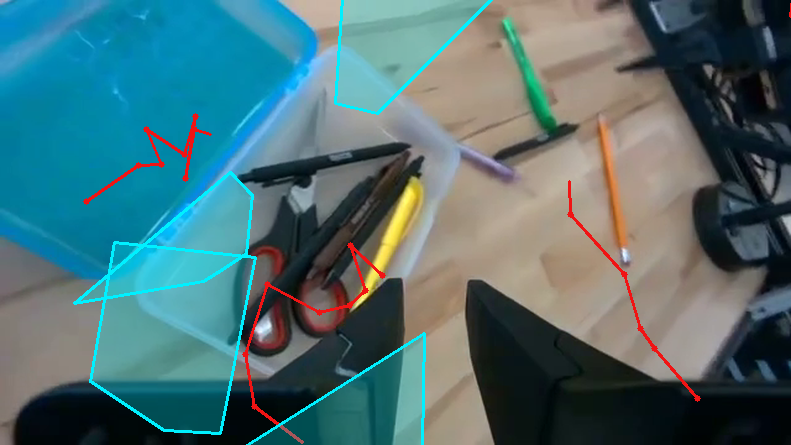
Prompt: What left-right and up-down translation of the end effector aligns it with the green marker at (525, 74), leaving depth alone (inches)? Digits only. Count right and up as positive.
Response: 5.0, 2.5

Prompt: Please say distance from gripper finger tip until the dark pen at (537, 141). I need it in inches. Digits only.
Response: 14.2

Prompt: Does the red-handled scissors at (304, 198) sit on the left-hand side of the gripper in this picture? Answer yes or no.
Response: yes

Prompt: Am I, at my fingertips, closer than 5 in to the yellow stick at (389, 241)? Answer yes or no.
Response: no

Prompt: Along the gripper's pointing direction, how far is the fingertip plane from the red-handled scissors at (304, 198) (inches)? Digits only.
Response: 7.3

